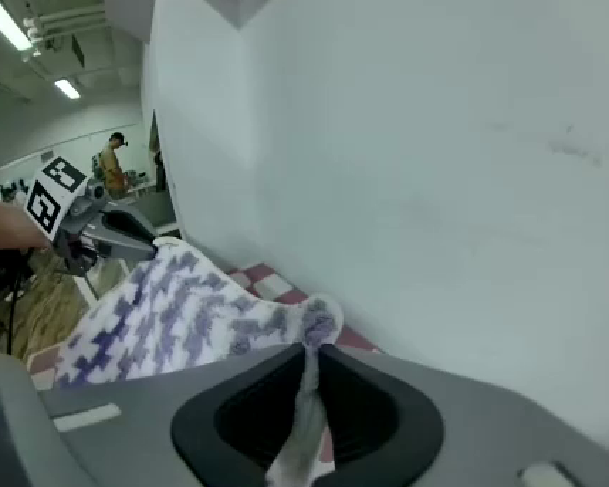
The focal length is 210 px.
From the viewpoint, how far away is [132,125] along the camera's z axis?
371.7cm

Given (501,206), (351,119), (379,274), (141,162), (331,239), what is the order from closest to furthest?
1. (501,206)
2. (351,119)
3. (379,274)
4. (331,239)
5. (141,162)

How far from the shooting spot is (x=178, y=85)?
0.359m

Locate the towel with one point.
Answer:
(162, 310)

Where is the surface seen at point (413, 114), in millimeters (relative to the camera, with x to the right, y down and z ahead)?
(114, -136, 188)

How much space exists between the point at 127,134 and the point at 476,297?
6043mm

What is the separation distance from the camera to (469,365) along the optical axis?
0.210m

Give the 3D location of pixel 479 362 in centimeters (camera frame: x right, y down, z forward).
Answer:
(21.6, 15.0, 20.0)

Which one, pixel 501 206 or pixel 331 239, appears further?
pixel 331 239

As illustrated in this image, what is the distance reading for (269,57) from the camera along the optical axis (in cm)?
32.7

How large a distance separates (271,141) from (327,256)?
25.5cm

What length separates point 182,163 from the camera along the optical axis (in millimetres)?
427

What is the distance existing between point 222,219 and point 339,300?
0.350m

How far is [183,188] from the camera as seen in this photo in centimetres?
44.7

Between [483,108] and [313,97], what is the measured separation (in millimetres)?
232

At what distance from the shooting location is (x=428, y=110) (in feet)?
0.574

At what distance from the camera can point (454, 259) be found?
20.3cm

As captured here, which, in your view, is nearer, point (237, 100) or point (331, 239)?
point (331, 239)
